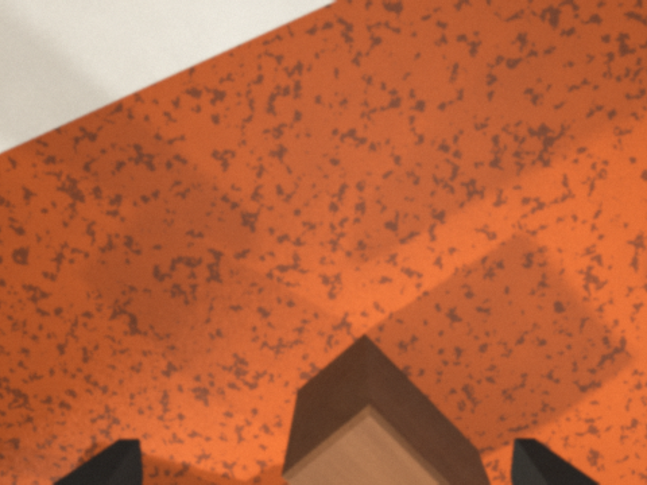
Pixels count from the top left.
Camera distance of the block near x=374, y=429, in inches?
Roughly 4.6in.
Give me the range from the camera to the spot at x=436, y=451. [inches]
Roughly 5.1in.
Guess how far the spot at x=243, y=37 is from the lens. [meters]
Close to 0.140m.
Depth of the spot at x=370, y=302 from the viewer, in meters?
It's about 0.156m away.
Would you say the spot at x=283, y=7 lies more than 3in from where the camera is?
Yep
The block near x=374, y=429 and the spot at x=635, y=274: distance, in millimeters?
Straight line: 92mm.
